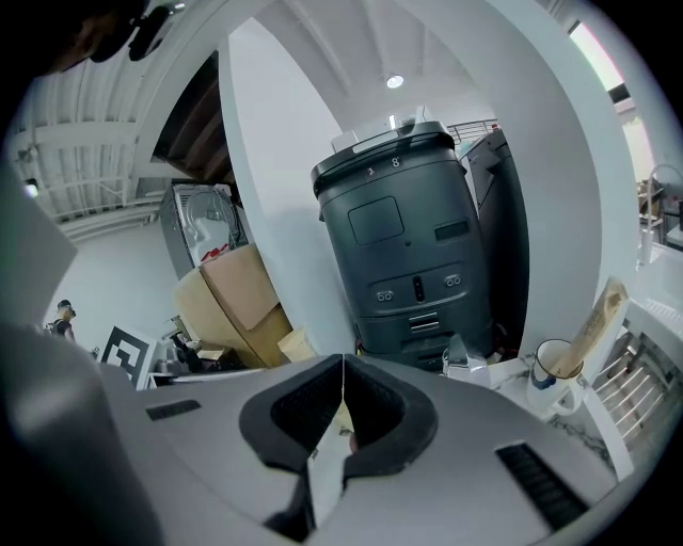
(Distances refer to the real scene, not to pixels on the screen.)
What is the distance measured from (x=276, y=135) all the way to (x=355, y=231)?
2.224 ft

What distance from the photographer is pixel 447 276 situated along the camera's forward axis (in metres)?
0.462

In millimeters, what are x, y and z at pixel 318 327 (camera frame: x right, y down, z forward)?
(-108, 228, 657)

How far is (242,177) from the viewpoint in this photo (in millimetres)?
486

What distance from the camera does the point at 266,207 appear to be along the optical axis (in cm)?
51.8

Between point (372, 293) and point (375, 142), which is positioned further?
point (372, 293)

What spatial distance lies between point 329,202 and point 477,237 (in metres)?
0.506

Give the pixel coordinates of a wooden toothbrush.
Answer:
(599, 319)

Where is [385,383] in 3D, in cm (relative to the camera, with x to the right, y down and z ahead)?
(2.0, 5.2, 6.7)

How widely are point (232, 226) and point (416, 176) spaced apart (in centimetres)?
143.1

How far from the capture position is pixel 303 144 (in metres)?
0.875

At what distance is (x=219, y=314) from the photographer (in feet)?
1.468

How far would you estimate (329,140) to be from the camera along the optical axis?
1.456m

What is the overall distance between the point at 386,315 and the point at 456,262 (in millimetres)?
292

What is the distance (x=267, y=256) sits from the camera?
55.5cm

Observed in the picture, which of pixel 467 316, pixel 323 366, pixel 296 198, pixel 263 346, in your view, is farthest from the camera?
pixel 296 198

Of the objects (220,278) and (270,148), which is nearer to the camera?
(220,278)

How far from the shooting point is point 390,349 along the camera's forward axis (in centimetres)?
59.9
